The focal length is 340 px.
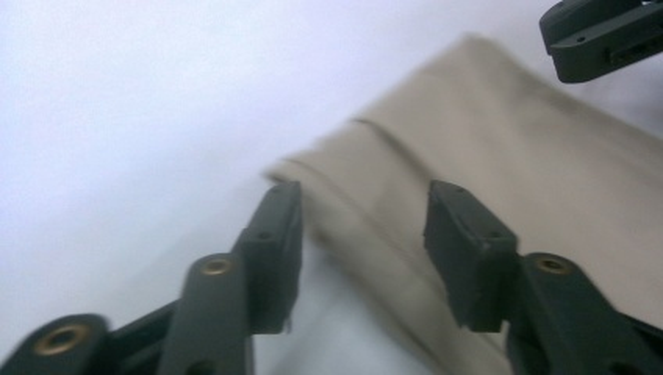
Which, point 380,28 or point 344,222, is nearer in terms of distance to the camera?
point 344,222

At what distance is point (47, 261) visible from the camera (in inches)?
5.05

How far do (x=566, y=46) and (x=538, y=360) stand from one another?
149mm

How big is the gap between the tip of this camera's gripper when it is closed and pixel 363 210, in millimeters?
11

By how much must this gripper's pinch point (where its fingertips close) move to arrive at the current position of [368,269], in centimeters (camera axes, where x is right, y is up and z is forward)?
(0.2, -1.9, -0.5)

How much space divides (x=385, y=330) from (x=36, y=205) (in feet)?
0.49

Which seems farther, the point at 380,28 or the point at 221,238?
the point at 380,28

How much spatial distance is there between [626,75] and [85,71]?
0.33m

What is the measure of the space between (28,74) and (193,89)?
90mm

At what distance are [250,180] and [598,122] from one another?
0.19 m

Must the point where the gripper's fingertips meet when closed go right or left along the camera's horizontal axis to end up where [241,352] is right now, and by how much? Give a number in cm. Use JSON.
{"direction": "left", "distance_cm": 2.2}

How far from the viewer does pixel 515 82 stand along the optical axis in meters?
0.20

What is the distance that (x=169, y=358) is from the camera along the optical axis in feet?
0.15

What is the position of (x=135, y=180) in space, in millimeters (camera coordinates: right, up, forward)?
(-88, 3, 152)

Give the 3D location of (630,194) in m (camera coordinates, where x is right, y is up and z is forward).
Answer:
(0.146, -0.003, 0.164)

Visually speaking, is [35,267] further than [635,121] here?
No

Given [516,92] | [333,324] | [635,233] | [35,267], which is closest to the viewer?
[333,324]

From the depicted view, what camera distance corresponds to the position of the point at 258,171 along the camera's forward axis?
159 mm

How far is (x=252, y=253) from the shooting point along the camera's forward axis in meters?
0.07

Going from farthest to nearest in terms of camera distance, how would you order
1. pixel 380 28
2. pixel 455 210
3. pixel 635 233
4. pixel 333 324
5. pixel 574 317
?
1. pixel 380 28
2. pixel 635 233
3. pixel 333 324
4. pixel 455 210
5. pixel 574 317

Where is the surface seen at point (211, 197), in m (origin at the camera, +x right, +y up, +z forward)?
(-0.053, -0.004, 0.149)

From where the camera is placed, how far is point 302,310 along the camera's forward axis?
111 millimetres

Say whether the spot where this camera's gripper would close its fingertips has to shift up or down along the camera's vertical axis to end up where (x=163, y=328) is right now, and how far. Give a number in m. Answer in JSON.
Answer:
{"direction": "down", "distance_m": 0.018}

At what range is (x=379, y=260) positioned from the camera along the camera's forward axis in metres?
0.11

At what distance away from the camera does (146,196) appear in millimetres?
148

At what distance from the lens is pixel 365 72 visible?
0.20m

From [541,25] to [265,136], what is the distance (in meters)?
0.15
